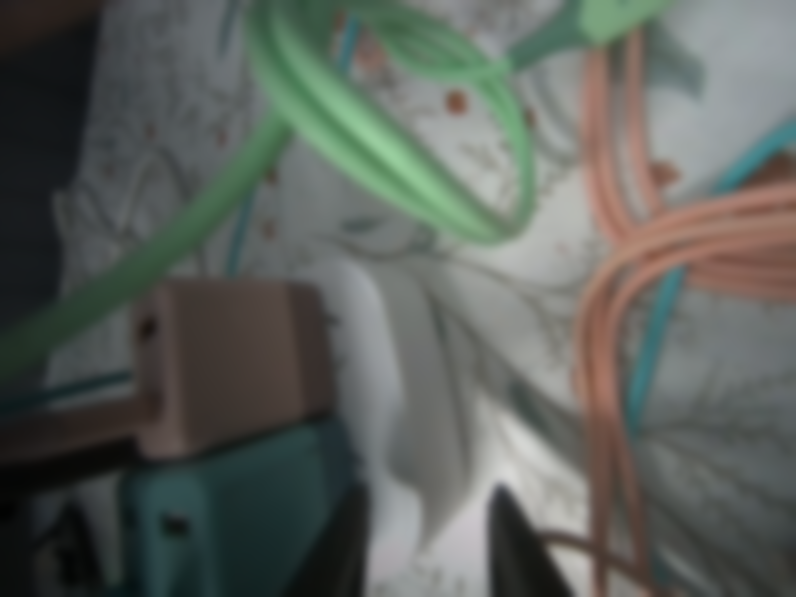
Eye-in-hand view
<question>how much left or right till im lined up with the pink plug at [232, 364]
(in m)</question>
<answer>Left by 0.049m</answer>
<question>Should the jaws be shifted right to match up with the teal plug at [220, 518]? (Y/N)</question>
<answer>N</answer>
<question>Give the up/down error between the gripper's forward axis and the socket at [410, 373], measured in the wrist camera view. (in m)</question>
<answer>Up by 0.017m</answer>
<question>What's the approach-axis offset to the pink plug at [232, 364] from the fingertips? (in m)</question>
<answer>0.015m</answer>
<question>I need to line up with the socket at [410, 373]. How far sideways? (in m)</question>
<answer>Left by 0.004m</answer>
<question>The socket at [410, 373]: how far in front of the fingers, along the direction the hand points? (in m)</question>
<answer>0.029m</answer>
